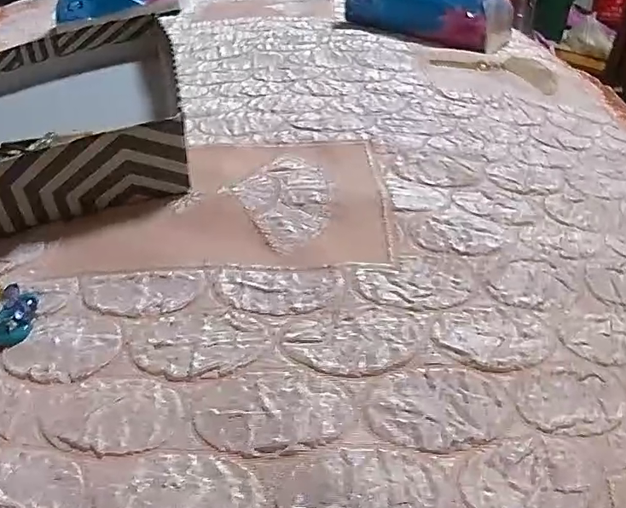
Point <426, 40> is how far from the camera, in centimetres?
Close to 43.5 cm.

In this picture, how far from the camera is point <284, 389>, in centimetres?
14.7 cm from the camera.

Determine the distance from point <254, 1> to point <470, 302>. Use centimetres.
roughly 49.7 cm

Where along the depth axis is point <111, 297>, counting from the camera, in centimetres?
That's 17.5 cm.

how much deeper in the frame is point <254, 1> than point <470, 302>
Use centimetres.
by 37.5 cm

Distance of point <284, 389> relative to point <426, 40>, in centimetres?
approx 38.6 cm

